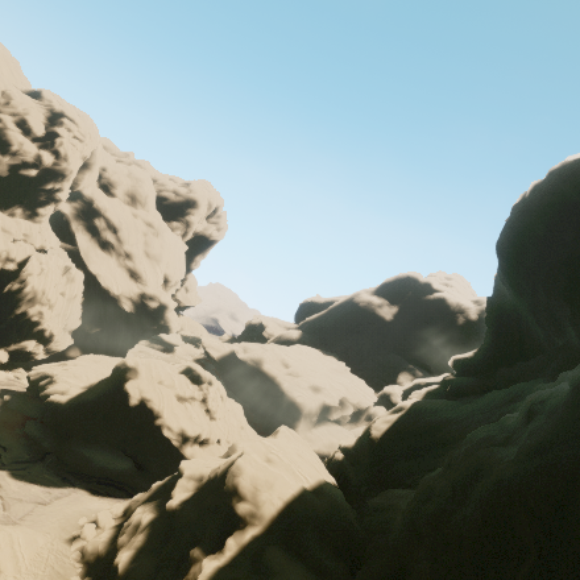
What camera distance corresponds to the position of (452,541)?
1545 cm

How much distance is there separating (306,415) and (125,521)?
44542 millimetres

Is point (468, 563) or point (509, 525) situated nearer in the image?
point (509, 525)

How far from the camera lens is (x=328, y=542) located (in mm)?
24645

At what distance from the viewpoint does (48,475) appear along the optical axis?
115 ft

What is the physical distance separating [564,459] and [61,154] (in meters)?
65.2

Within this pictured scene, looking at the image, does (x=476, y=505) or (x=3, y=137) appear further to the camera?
(x=3, y=137)

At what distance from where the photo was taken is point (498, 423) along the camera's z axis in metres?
19.5

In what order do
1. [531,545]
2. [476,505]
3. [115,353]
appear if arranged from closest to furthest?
[531,545] → [476,505] → [115,353]

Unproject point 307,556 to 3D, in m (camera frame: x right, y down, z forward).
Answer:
(0.98, 15.54, 23.25)

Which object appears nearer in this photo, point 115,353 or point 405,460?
point 405,460

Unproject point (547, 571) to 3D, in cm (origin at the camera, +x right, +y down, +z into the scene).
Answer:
(733, 810, 1187)

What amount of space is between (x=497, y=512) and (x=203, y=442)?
3490cm

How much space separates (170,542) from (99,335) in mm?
55083

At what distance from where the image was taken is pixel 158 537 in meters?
25.9

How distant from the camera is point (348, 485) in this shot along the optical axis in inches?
1520

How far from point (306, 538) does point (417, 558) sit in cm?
703

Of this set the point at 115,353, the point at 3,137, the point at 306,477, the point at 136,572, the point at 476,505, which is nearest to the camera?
the point at 476,505

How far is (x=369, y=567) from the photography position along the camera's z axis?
2143 centimetres

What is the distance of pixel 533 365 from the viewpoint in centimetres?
3813

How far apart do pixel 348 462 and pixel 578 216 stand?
28.7 meters

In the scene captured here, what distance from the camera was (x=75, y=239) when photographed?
76.2 meters

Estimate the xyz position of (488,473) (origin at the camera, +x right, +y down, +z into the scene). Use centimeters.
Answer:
(721, 681, 1537)
